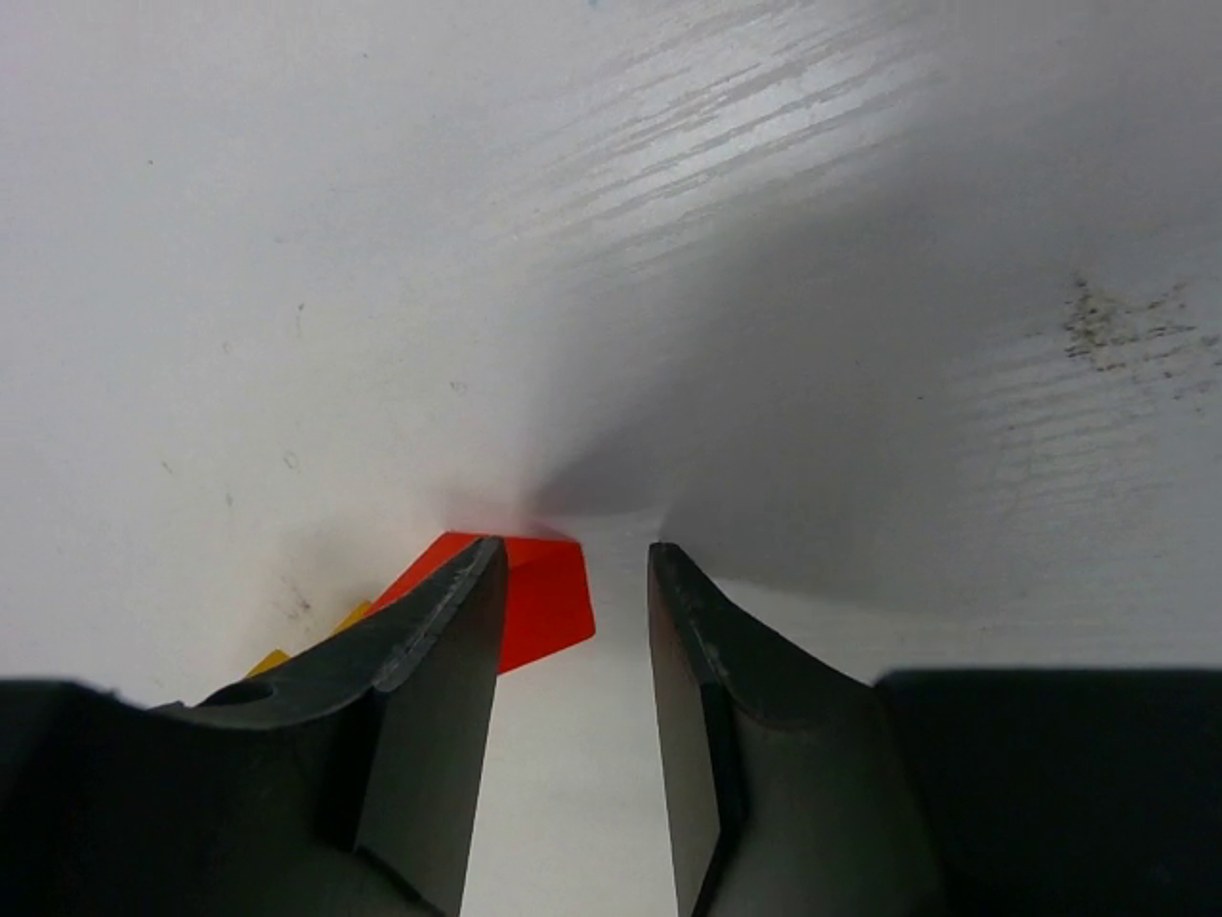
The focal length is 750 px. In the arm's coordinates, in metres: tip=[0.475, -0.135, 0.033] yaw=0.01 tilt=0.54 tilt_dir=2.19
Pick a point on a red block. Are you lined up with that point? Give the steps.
Red block: at (548, 610)
Going straight down, the gripper lands at: (588, 538)
Offset right in the image: about -0.005 m
Offset up in the image: about -0.014 m
Image right, in the arm's axes = (cos(yaw), sin(yaw)) = (cos(0.01), sin(0.01)) = (1.000, 0.010)
Image up, in the arm's axes = (-sin(yaw), cos(yaw)) = (-0.010, 1.000)
Move = offset right * image right + offset up * image up = -0.005 * (1.000, 0.010) + (-0.014) * (-0.010, 1.000) = (-0.005, -0.014) m
Target = tip + move = (0.475, -0.135) + (-0.005, -0.014) = (0.470, -0.149) m
Length of the move = sqrt((-0.005)^2 + (-0.014)^2) = 0.015 m
Lined up (within 0.02 m)? 0.015 < 0.02, so yes
